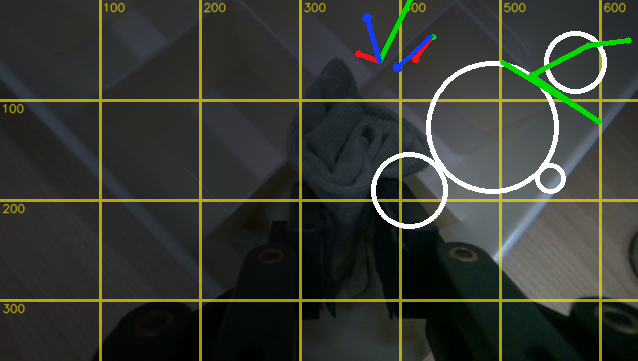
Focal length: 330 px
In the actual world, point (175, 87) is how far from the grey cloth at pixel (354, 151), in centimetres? 8.6 centimetres
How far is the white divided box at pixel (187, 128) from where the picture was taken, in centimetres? 15.3 centimetres
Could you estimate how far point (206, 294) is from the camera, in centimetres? 14.5 centimetres
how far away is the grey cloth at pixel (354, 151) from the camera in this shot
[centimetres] 9.4 centimetres
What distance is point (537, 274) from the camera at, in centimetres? 16.3 centimetres
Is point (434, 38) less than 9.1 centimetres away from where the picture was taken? no
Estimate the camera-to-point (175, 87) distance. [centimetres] 13.4 centimetres
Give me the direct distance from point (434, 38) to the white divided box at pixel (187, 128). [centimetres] 11.9 centimetres
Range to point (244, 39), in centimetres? 13.6 centimetres
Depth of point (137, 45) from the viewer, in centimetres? 15.6 centimetres
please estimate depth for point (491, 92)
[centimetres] 14.3 centimetres
